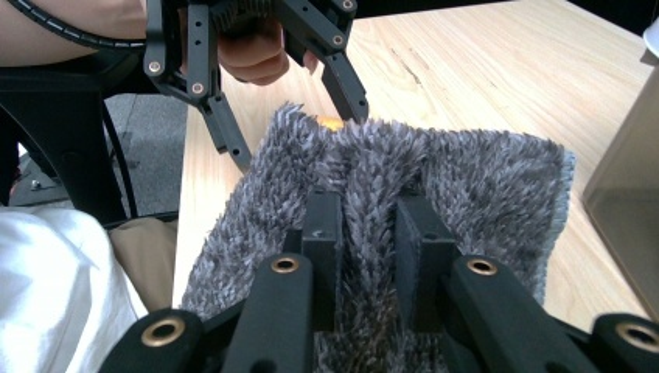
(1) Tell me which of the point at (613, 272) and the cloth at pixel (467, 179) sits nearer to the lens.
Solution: The cloth at pixel (467, 179) sits closer.
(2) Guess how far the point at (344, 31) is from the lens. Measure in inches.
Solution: Its depth is about 7.1 inches.
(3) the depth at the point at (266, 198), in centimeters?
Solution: Somewhere near 9.7 centimeters.
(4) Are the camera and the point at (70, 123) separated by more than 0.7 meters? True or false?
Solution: false
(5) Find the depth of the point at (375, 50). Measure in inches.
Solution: That's 17.7 inches.
